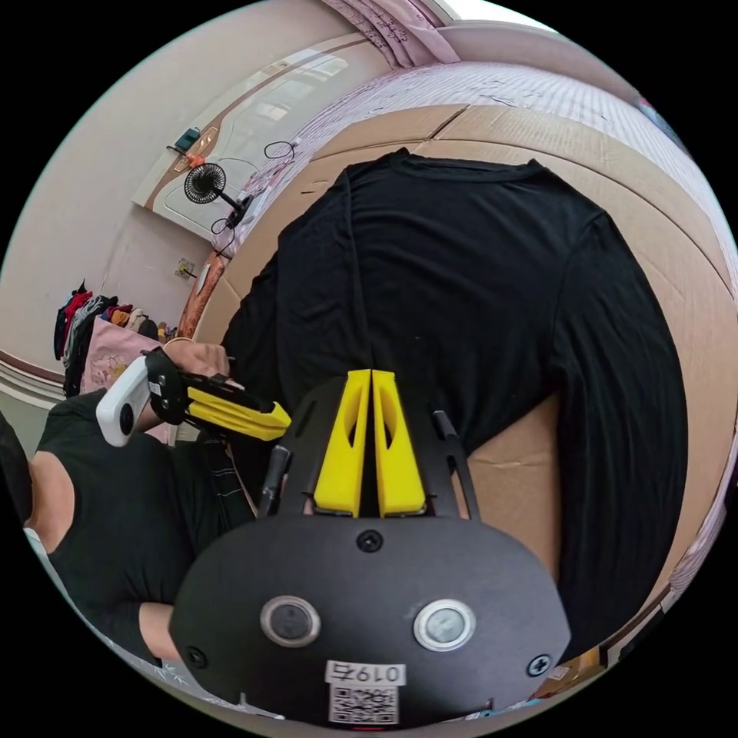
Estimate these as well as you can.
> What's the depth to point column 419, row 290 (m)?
0.261
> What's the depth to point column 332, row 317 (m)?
0.317
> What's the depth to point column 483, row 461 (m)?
0.192
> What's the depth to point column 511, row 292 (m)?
0.202
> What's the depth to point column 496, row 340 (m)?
0.202
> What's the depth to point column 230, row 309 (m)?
0.584
